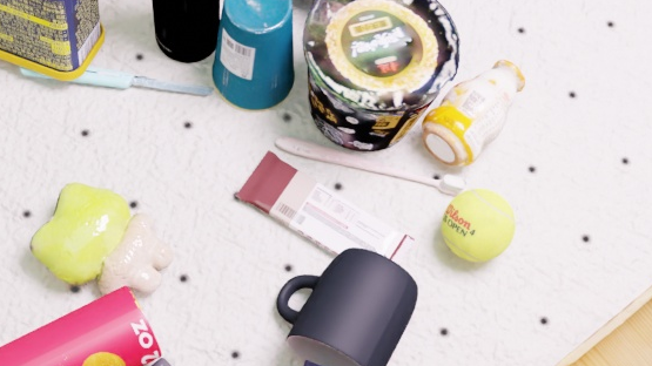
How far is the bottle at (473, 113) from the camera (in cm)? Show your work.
Opposite edges: (517, 66), (431, 155)
Real size parallel to the image plane ≈ 11.5 cm
Size in the image = √((517 − 431)² + (155 − 66)²) = 124 px
Focal length ≈ 1080 px
Distance from the camera = focal length × real size / size in the image = 1080 × 11.5 / 124 = 100.2 cm
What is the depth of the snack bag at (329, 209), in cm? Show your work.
Opposite edges: (253, 170), (396, 257)
Real size parallel to the image plane ≈ 15.1 cm
Size in the image = √((396 − 253)² + (257 − 170)²) = 167 px
Distance from the camera = focal length × real size / size in the image = 1080 × 15.1 / 167 = 97.7 cm
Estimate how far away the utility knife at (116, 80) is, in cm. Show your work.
Opposite edges: (19, 69), (213, 90)
Real size parallel to the image plane ≈ 18.0 cm
Size in the image = √((213 − 19)² + (90 − 69)²) = 195 px
Distance from the camera = focal length × real size / size in the image = 1080 × 18.0 / 195 = 99.7 cm
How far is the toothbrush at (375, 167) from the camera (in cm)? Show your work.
Opposite edges: (274, 141), (464, 187)
Real size parallel to the image plane ≈ 18.1 cm
Size in the image = √((464 − 274)² + (187 − 141)²) = 195 px
Distance from the camera = focal length × real size / size in the image = 1080 × 18.1 / 195 = 100.2 cm
